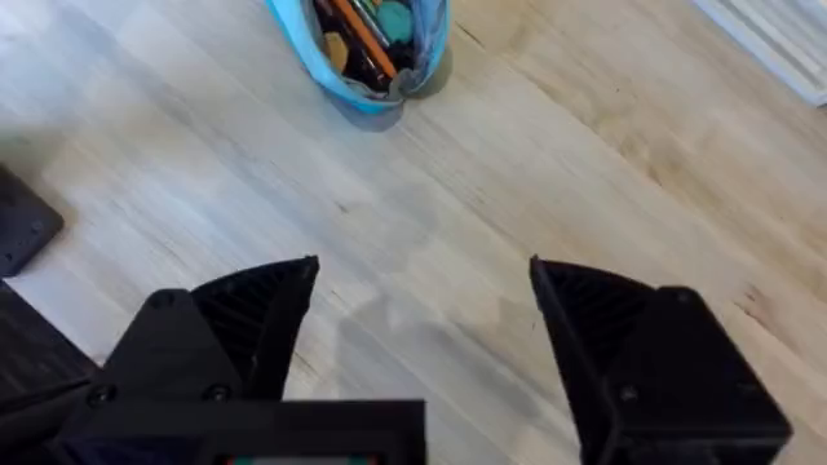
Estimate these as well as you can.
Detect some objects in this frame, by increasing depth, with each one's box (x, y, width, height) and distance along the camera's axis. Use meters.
light blue pencil case: [266, 0, 184, 114]; 0.396 m
black metal plate: [0, 165, 63, 113]; 0.410 m
orange pencil: [332, 0, 65, 79]; 0.424 m

